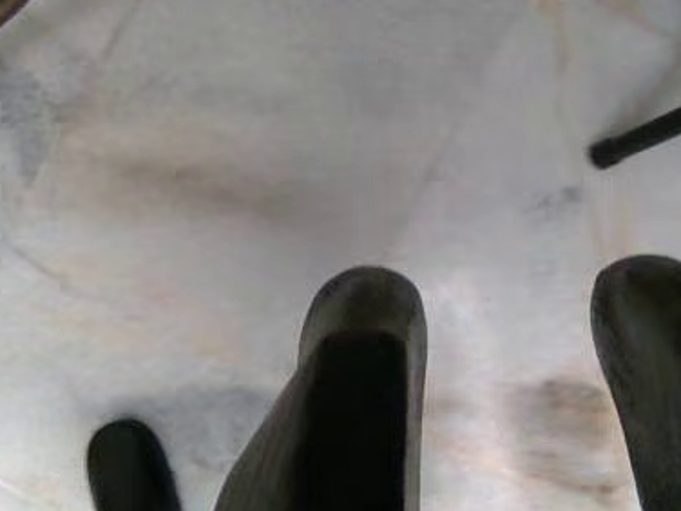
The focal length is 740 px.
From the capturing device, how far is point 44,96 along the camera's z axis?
69.7cm

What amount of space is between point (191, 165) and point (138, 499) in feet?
0.95

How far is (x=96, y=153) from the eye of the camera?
68.7cm

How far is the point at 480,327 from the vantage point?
64.1 centimetres

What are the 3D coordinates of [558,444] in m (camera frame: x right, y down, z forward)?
(0.193, 0.167, 0.629)

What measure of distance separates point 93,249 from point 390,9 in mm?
345

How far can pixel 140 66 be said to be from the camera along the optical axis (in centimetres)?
68.8

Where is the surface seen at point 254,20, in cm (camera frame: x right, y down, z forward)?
(-7.7, -21.4, 67.9)

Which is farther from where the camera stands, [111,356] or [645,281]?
[111,356]

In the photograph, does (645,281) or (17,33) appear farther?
(17,33)

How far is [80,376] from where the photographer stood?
2.204ft

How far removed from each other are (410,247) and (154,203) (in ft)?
0.77

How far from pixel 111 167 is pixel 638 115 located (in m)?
0.48

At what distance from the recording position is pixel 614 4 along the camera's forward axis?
0.65 m

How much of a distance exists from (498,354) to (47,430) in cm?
40.6

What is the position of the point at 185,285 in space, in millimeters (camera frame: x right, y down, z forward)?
(-136, 27, 667)

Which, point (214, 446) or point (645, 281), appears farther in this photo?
point (214, 446)

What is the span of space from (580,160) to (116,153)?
1.376 ft

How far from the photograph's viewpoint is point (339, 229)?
0.66 metres

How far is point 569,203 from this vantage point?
64.0cm

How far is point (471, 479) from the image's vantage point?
0.64 m
